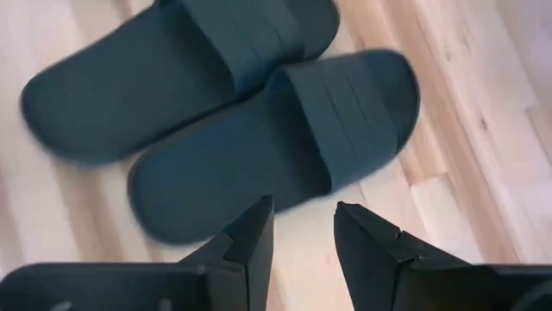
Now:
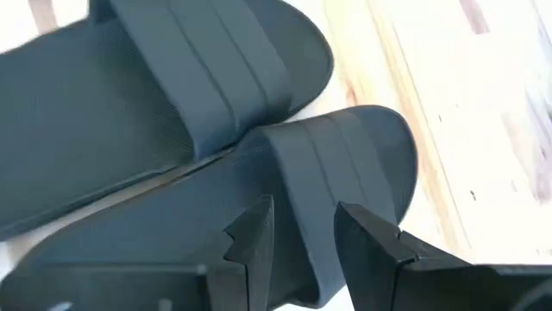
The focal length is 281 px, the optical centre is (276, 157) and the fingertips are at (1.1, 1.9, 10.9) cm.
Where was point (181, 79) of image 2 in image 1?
[223, 37]
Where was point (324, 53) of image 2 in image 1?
[331, 9]
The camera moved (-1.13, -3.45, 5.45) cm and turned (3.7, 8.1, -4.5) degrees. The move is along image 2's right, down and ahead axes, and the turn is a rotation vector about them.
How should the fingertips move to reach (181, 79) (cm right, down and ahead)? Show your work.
Same point in image 1: (223, 37)
Lens distortion: small
With the camera's turn undone = (223, 37) rotated by (-3.7, -8.1, 4.5) degrees = (192, 49)
Disparity in y = 49 - 79 = -30 px
Pixels from centre = 49 - 157 = -108 px
Depth = (focal length * move down - pixels from centre * move ahead) / disparity = (281 * (-3.45) - (-108) * 5.45) / (-30) = (-969.45 - (-588.6)) / (-30) = -380.85 / (-30) = 12.7 cm
Right of the camera = (x - centre x) * depth / focal length = (181 - 276) * 12.7 / 281 = -4.3 cm
Down from the camera = (y - centre y) * depth / focal length = (79 - 157) * 12.7 / 281 = -3.5 cm
From the fingertips = (right, down, depth) - fingertips = (-4.3, -3.5, 12.7) - (1.1, 1.9, 10.9) = (-5.4, -5.4, 1.8) cm
If I closed now, would that point be between the fingertips? no
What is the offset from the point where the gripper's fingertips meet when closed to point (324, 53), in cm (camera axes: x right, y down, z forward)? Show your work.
Same point in image 1: (331, 9)
Lens distortion: small
With the camera's turn undone = (331, 9) rotated by (-3.7, -8.1, 4.5) degrees = (300, 37)
Disparity in x = 300 - 324 = -24 px
Pixels from centre = 300 - 276 = 24 px
Depth = (focal length * move right - pixels from centre * move ahead) / disparity = (281 * (-1.13) - 24 * 5.45) / (-24) = (-317.53 - 130.8) / (-24) = -448.33 / (-24) = 18.7 cm
Right of the camera = (x - centre x) * depth / focal length = (324 - 276) * 18.7 / 281 = 3.2 cm
Down from the camera = (y - centre y) * depth / focal length = (53 - 157) * 18.7 / 281 = -6.9 cm
From the fingertips = (right, down, depth) - fingertips = (3.2, -6.9, 18.7) - (1.1, 1.9, 10.9) = (2.1, -8.8, 7.8) cm
If I closed now, would that point be between the fingertips? no
